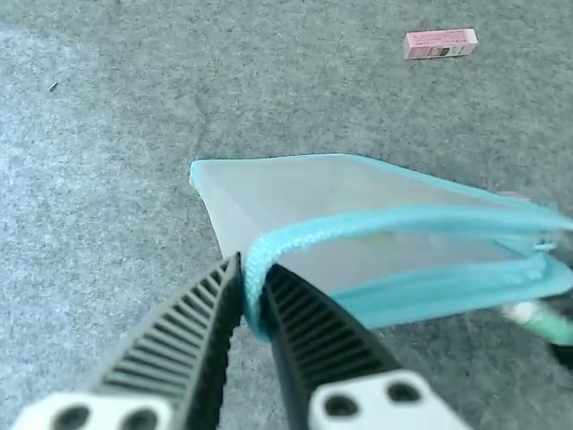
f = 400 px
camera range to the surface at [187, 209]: 30.1 cm
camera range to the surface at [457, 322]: 27.9 cm
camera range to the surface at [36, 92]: 33.0 cm
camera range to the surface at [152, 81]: 33.1 cm
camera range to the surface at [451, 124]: 32.2 cm
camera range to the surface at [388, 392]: 7.7 cm
